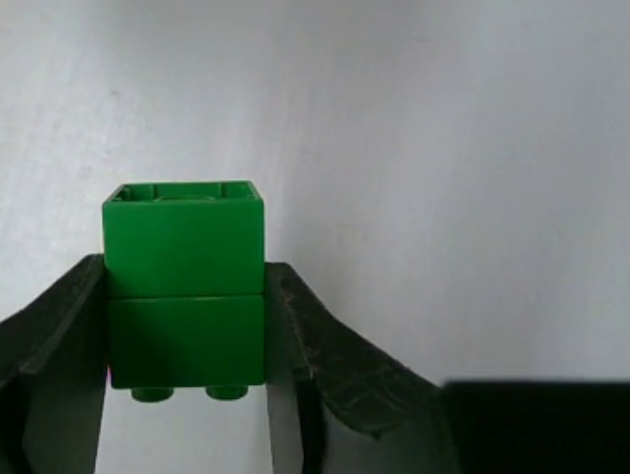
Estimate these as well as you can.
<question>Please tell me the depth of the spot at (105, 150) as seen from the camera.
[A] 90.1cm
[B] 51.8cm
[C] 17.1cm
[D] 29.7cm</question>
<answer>[D]</answer>
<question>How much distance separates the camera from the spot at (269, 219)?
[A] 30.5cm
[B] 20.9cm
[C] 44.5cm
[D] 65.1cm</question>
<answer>[A]</answer>
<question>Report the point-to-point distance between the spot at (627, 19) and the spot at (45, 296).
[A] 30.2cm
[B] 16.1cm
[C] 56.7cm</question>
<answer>[A]</answer>
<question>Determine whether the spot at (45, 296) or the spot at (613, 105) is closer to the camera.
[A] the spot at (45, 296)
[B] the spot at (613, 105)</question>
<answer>[A]</answer>
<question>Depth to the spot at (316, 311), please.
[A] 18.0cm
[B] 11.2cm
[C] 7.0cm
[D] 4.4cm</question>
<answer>[B]</answer>
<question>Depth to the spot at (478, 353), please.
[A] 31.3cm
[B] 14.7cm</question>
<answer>[A]</answer>
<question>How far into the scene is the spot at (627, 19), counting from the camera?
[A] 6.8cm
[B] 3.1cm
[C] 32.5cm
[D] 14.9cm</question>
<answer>[C]</answer>
